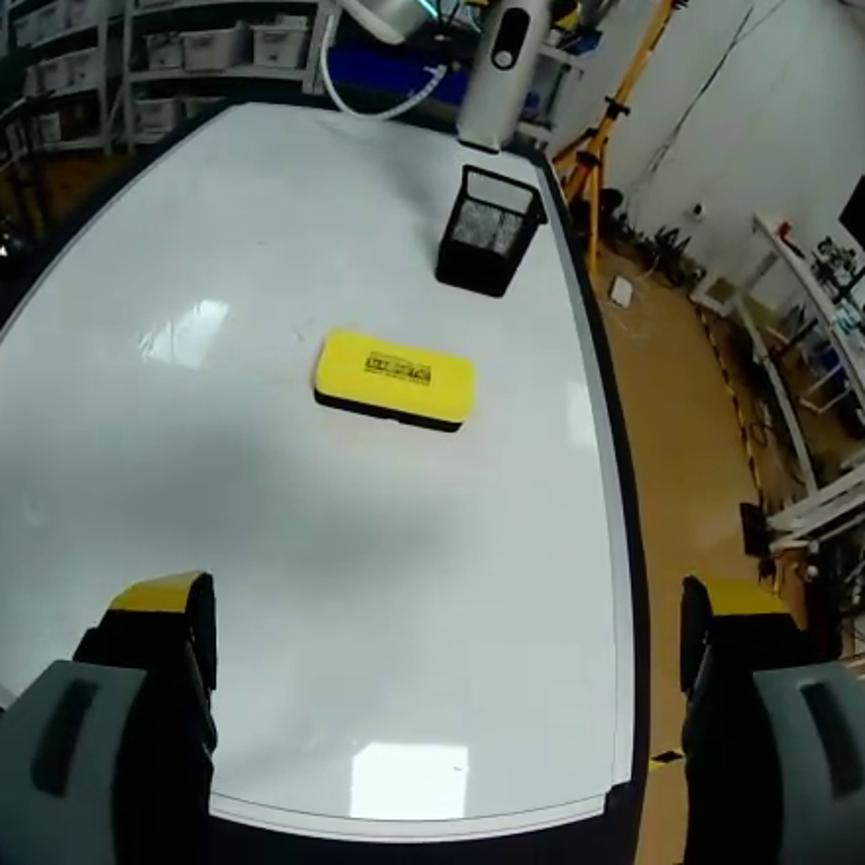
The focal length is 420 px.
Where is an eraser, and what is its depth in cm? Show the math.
Pixel: (396, 378)
Edge pixels: (317, 362), (472, 396)
Size in the image = sqrt((472 - 317)**2 + (396 - 362)**2) = 159 px
Physical size ~ 11.1 cm
Distance = focal length * physical size / size in the image = 420 * 11.1 / 159 = 29.3 cm
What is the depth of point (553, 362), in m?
0.372
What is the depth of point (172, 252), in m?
0.320
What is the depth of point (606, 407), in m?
0.361
